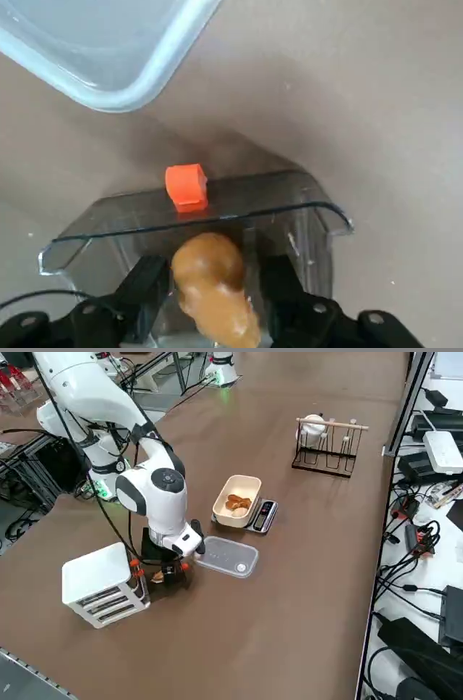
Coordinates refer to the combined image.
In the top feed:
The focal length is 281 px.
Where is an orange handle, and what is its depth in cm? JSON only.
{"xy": [186, 186], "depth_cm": 12.0}
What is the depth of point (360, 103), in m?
0.13
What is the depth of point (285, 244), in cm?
16.7
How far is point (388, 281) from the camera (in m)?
0.18
